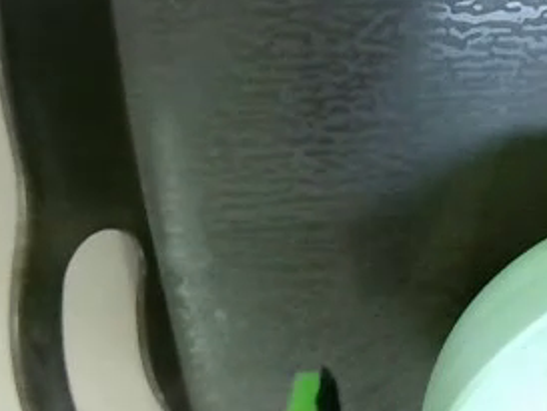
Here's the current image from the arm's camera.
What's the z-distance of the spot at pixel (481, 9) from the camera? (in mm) 160
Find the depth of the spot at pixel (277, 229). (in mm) 181
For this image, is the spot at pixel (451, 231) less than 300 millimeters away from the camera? yes
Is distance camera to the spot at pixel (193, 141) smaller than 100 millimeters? no
